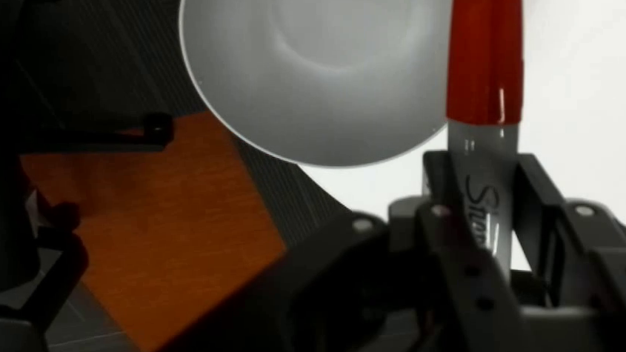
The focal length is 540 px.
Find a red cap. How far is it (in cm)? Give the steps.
Pixel: (485, 48)
Endpoints: (450, 31), (521, 31)
Size in the image = 521 − 450 = 71 px
True size ≈ 2.0 cm
Depth = focal length × true size ÷ size in the image = 540 × 2.0 ÷ 71 = 15.2 cm
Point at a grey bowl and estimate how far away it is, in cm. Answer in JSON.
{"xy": [314, 18], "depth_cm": 36.6}
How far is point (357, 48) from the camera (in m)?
0.380
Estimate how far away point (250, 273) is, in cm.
158.2
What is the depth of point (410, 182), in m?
0.465
